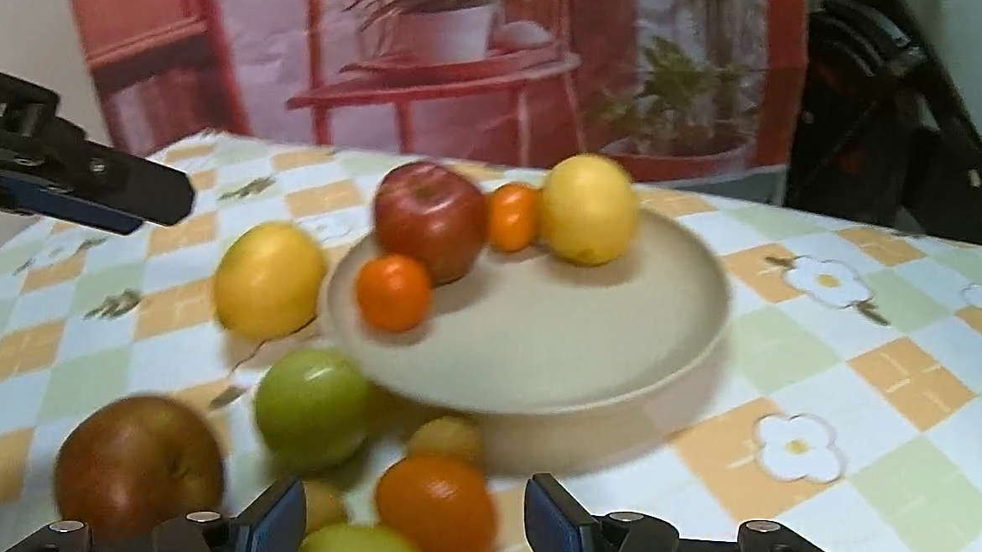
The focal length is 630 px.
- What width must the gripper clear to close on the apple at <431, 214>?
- 6.1 cm
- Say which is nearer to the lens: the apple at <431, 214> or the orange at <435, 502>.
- the orange
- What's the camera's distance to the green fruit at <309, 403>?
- 22.3 cm
